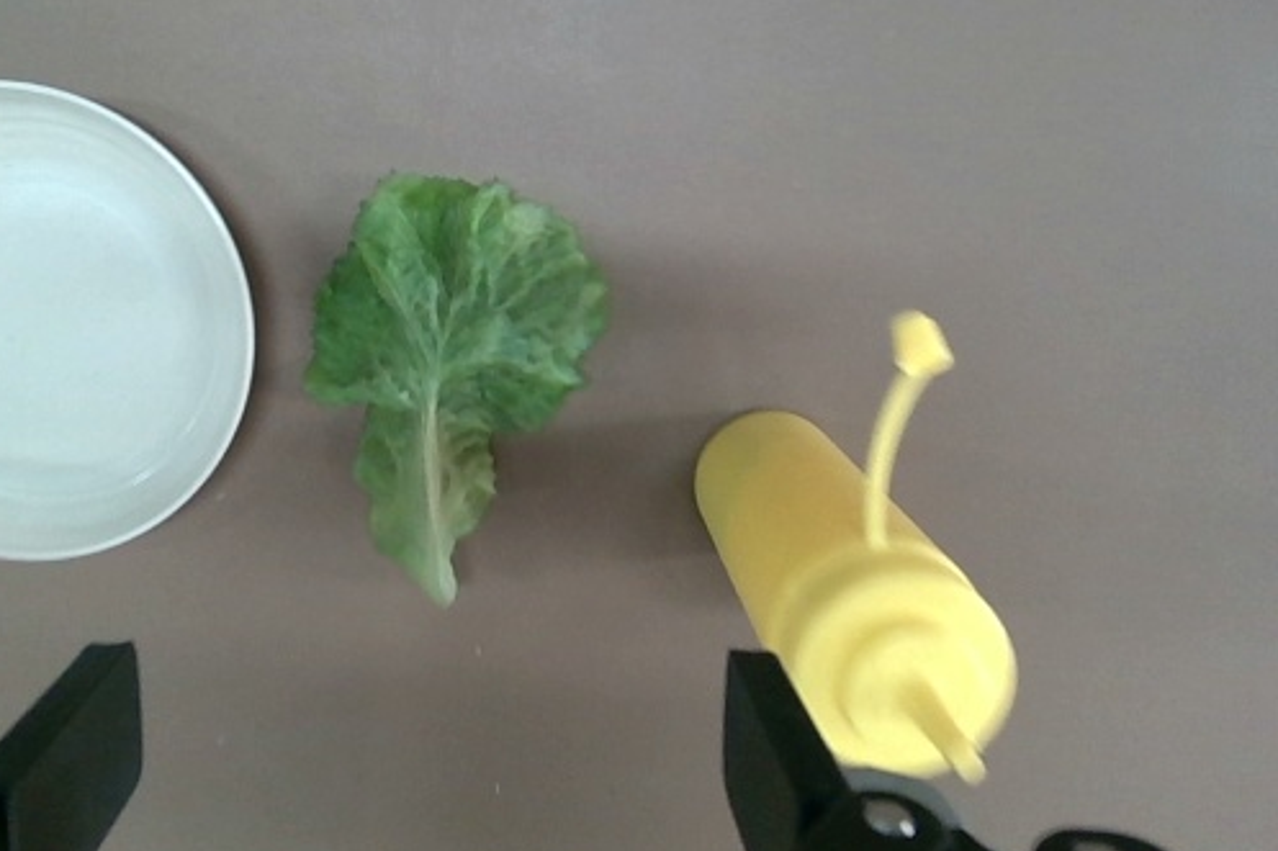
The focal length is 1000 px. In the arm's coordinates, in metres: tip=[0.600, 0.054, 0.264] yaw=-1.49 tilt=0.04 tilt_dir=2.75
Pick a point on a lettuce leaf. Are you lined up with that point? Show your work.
Lettuce leaf: pixel (459, 314)
Going straight down, the gripper lands at: (485, 370)
Offset right in the picture ≈ -0.010 m
Offset up in the picture ≈ 0.022 m
Picture right, in the arm's axes = (cos(yaw), sin(yaw)) = (cos(-1.49), sin(-1.49)) = (0.081, -0.997)
Picture up, in the arm's axes = (-sin(yaw), cos(yaw)) = (0.997, 0.081)
Move = offset right × picture right + offset up × picture up = -0.010 × (0.081, -0.997) + 0.022 × (0.997, 0.081) = (0.021, 0.012) m
Goal = tip + move = (0.600, 0.054) + (0.021, 0.012) = (0.621, 0.066) m
Length of the move = √(0.021² + 0.012²) = 0.024 m
Lined up (within 0.02 m)? 0.024 ≥ 0.02, so no
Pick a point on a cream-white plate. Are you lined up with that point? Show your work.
Cream-white plate: pixel (6, 294)
Going straight down, the gripper lands at: (485, 370)
Offset right in the picture ≈ -0.203 m
Offset up in the picture ≈ 0.030 m
Picture right, in the arm's axes = (cos(yaw), sin(yaw)) = (cos(-1.49), sin(-1.49)) = (0.081, -0.997)
Picture up, in the arm's axes = (-sin(yaw), cos(yaw)) = (0.997, 0.081)
Move = offset right × picture right + offset up × picture up = -0.203 × (0.081, -0.997) + 0.030 × (0.997, 0.081) = (0.013, 0.205) m
Goal = tip + move = (0.600, 0.054) + (0.013, 0.205) = (0.613, 0.259) m
Length of the move = √(0.013² + 0.205²) = 0.205 m
Lined up (within 0.02 m)? 0.205 ≥ 0.02, so no
